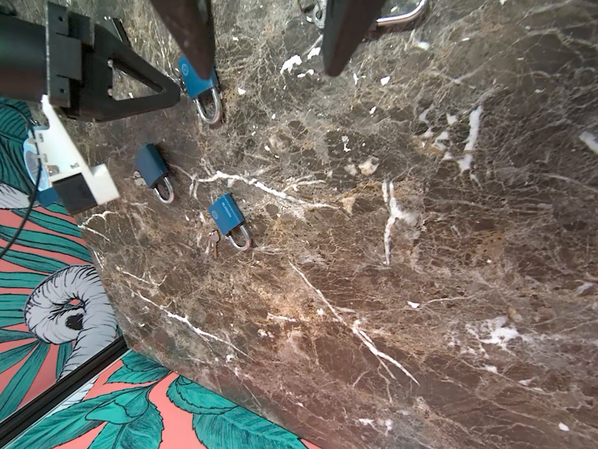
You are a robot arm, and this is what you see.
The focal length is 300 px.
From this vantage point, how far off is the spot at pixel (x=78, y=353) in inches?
Approx. 26.0 inches
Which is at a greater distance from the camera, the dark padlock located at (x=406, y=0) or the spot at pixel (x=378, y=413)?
The spot at pixel (x=378, y=413)
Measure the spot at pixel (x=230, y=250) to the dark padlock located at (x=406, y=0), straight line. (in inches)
Approx. 11.1 inches
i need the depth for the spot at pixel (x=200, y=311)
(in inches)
Approx. 18.2 inches
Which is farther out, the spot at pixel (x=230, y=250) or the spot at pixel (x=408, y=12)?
The spot at pixel (x=230, y=250)
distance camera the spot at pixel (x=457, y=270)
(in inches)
Approx. 9.8 inches
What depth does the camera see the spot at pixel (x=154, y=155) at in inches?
Approx. 14.5 inches
